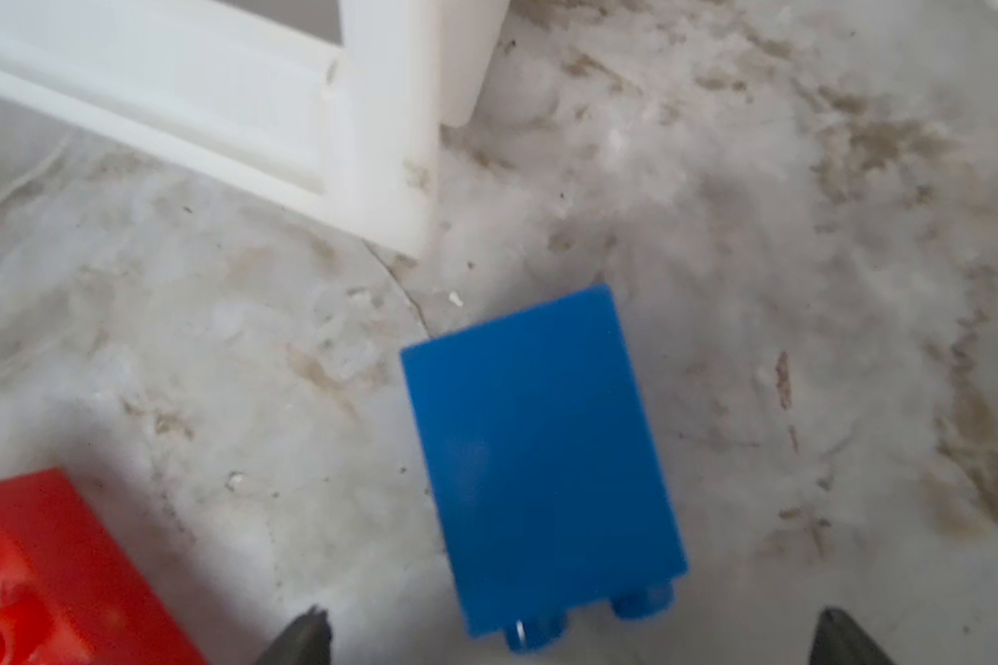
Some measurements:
Q1. Which way, right or left, would the blue lego seen at 523,389 travel in the picture if someone kicked it straight at the red lego seen at 16,640?
A1. Left

Q2. If the blue lego seen at 523,389 slid into the red lego seen at 16,640, which way would the red lego seen at 16,640 get knocked from the camera's view, right or left?
A2. Left

Q3. If y increases upward from the bottom of the image, is the y of the red lego seen at 16,640 minus the y of the blue lego seen at 523,389 positive or negative?
A3. Negative

